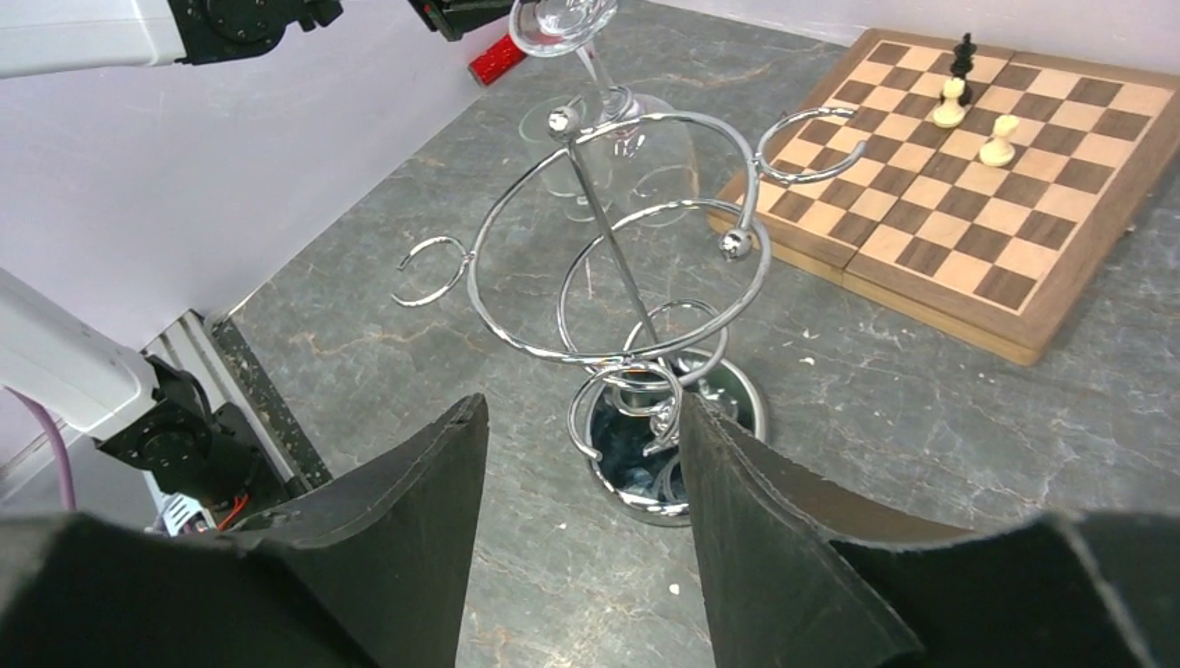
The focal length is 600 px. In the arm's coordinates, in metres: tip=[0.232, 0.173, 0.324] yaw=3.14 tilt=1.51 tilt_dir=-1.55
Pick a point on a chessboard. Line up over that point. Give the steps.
Chessboard: pixel (969, 242)
Where the gripper would land: (730, 629)
Gap right in the image ≈ 0.221 m
Gap up in the image ≈ 0.254 m
Image right, in the arm's axes = (cos(yaw), sin(yaw)) = (cos(3.14), sin(3.14)) = (-1.000, 0.002)
Image up, in the arm's axes = (-sin(yaw), cos(yaw)) = (-0.002, -1.000)
Move = gap right * image right + gap up * image up = 0.221 * (-1.000, 0.002) + 0.254 * (-0.002, -1.000) = (-0.222, -0.254) m
Target = tip + move = (0.232, 0.173) + (-0.222, -0.254) = (0.010, -0.081) m
Distance to move = sqrt((-0.222)^2 + (-0.254)^2) = 0.337 m
Lined up already (within 0.02 m)? 0.337 >= 0.02, so no
